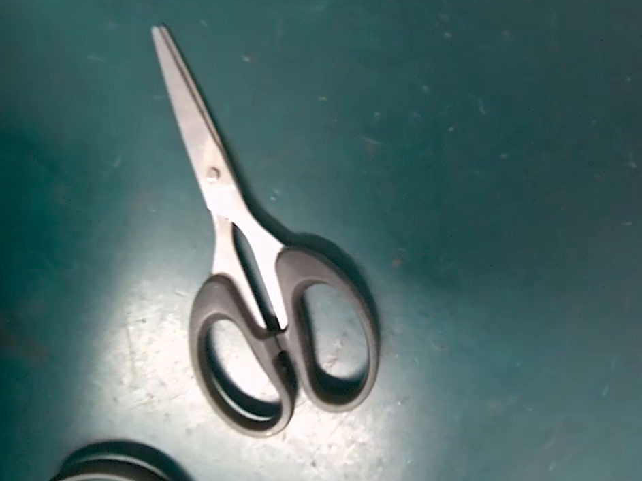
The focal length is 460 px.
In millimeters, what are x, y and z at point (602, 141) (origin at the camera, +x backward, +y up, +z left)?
(-133, 25, -78)

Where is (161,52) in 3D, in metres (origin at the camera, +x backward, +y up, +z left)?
(-0.136, 0.050, 0.047)

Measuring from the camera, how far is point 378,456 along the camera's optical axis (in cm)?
15.3

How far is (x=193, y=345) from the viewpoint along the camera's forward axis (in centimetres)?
14.6

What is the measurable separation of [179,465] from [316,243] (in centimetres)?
9.1

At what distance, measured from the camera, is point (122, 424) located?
157 mm

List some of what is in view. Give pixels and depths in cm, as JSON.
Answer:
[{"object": "mat", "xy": [570, 159], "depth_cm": 13.4}]

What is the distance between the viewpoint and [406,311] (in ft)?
0.473

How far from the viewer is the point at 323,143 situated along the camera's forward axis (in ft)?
0.453

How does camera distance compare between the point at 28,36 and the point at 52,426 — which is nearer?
the point at 28,36

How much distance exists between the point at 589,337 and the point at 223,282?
4.49 inches

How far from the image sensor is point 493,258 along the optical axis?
5.50 inches

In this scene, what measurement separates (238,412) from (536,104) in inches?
4.99

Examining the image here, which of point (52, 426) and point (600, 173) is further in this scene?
point (52, 426)

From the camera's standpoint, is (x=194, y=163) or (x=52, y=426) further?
(x=52, y=426)

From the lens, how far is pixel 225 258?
14.4 cm

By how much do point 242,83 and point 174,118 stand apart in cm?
2.3

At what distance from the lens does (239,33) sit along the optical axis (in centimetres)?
13.5
